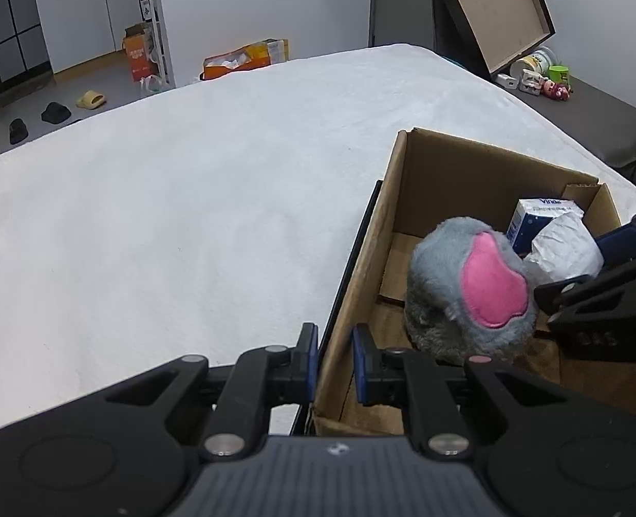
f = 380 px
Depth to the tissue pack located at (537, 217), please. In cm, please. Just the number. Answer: 21
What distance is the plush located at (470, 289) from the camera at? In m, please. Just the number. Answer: 0.18
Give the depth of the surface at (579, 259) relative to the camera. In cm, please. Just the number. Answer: 16
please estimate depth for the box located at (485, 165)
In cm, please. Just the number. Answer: 24
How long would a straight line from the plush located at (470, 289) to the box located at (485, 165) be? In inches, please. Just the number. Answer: 4
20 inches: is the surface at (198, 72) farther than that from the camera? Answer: Yes
